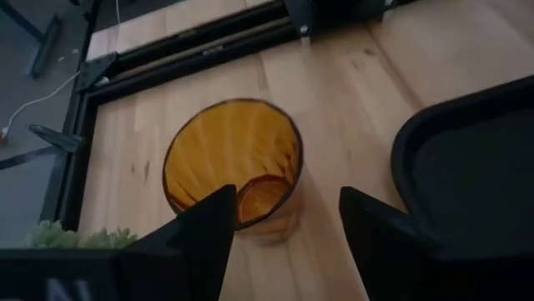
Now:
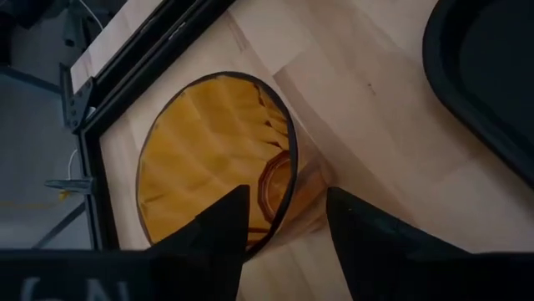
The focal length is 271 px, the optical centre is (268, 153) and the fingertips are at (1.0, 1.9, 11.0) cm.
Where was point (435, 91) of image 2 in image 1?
[393, 175]
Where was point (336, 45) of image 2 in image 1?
[335, 115]
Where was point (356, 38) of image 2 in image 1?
[350, 116]
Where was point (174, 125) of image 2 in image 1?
[206, 126]
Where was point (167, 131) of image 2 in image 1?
[199, 128]
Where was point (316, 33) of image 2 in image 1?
[323, 101]
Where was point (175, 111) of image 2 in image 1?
[214, 115]
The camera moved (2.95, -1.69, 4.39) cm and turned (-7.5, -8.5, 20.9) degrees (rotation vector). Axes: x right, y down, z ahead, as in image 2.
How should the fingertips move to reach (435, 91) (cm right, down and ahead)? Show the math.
In image 1: (393, 175)
Lens distortion: small, but the parallax is too slight for a reliable depth
Depth by eye ≈ 16.3 cm
Right of the camera ≈ 10.2 cm
Down from the camera ≈ -3.8 cm
Offset = (right, down, depth) - fingertips = (10.2, -3.8, 16.3) - (1.0, 1.9, 11.0) = (9.2, -5.7, 5.3) cm
Would closing now pinch that exact spot? no
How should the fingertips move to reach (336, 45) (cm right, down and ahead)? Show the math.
In image 1: (335, 115)
Lens distortion: small
With the camera's turn undone = (335, 115) rotated by (7.5, 8.5, -20.9) degrees = (355, 45)
Disparity in x = 355 - 336 = 19 px
Pixels from centre = 355 - 268 = 87 px
Depth = (focal length · move right - pixels from centre · move ahead) / disparity = (271 · 2.95 - 87 · 4.39) / 19 = (799.45 - 381.93) / 19 = 417.52 / 19 = 22.0 cm
Right of the camera = (x - centre x) · depth / focal length = (336 - 268) · 22.0 / 271 = 5.5 cm
Down from the camera = (y - centre y) · depth / focal length = (45 - 153) · 22.0 / 271 = -8.8 cm
Offset = (right, down, depth) - fingertips = (5.5, -8.8, 22.0) - (1.0, 1.9, 11.0) = (4.5, -10.7, 11.0) cm
Would closing now pinch that exact spot? no
